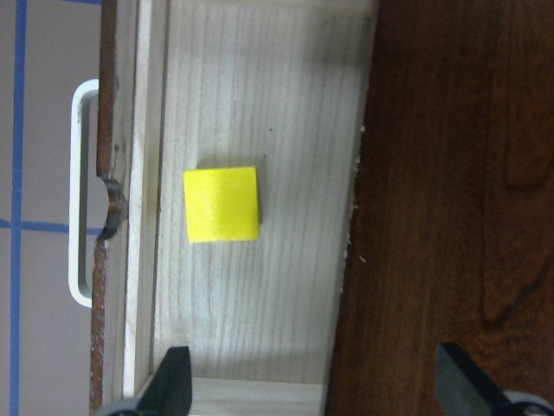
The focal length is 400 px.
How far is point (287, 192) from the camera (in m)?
0.32
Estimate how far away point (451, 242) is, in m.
0.25
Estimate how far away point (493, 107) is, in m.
0.24
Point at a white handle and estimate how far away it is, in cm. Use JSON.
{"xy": [87, 90], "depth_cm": 27.7}
